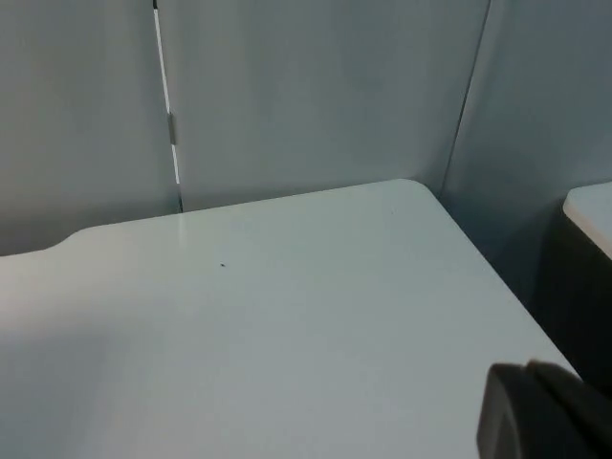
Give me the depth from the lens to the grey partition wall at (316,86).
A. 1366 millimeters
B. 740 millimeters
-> B
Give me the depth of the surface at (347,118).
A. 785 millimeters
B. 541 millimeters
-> A
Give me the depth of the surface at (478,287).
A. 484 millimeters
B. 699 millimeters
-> B
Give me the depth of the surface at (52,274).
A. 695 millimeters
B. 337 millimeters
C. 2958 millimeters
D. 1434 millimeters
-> A
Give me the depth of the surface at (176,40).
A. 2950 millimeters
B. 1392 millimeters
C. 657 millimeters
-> C
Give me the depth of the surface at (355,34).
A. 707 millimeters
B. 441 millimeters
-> A
